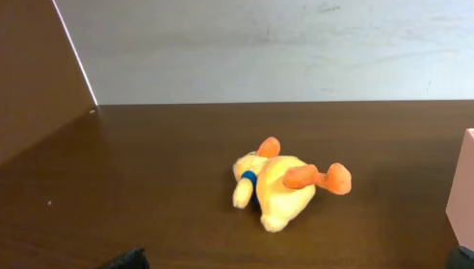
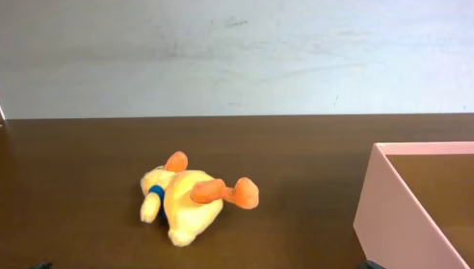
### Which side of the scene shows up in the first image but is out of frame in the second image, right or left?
left

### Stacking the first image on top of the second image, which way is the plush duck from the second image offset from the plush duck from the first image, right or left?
left

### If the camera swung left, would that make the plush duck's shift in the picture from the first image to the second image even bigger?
no

